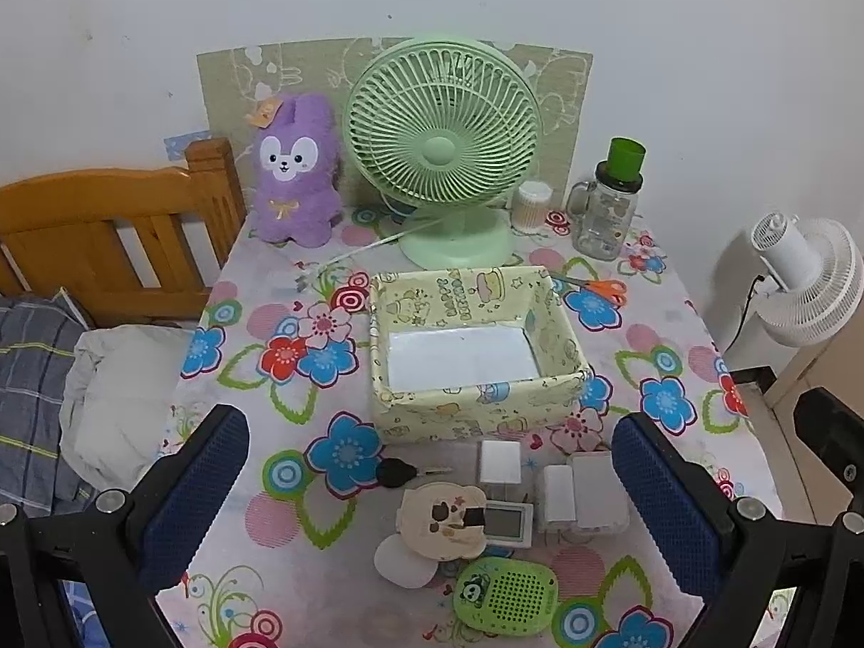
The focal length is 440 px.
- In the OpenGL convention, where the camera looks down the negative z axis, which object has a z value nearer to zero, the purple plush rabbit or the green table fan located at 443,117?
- the green table fan
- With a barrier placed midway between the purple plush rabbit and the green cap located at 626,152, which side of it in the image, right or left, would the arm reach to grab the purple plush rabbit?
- left
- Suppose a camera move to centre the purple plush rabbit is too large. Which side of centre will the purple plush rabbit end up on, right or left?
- right
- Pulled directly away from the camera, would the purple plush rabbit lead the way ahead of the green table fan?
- yes
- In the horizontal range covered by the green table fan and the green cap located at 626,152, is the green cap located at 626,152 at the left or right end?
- right
